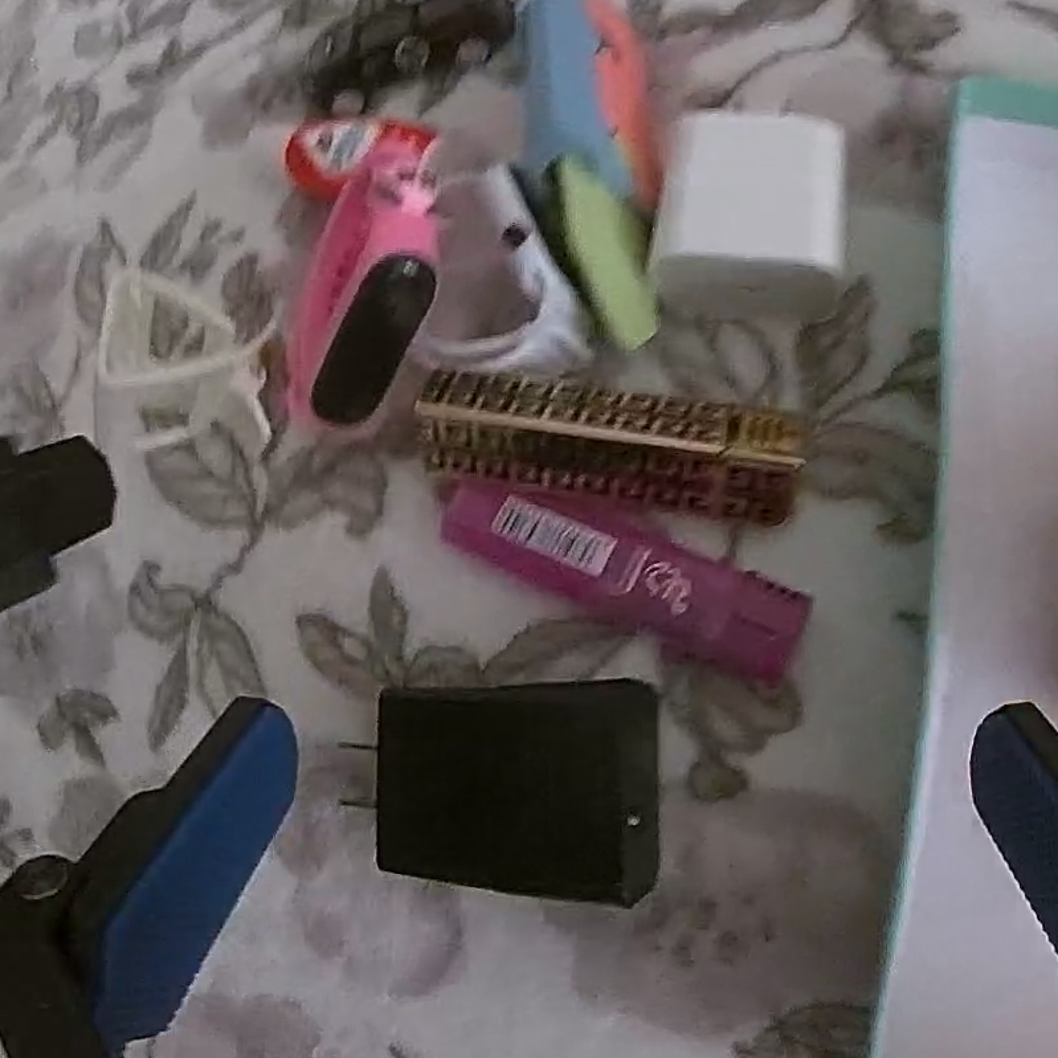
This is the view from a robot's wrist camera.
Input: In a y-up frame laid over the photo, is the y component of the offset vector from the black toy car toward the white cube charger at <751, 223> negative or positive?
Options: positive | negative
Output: negative
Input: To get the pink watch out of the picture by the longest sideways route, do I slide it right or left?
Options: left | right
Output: right
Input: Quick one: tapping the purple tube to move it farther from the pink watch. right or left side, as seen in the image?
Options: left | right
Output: left
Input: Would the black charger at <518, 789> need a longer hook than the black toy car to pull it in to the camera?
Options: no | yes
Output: no
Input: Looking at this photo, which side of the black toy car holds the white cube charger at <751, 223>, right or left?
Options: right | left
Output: right
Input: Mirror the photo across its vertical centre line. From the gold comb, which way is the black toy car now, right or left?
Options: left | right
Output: right
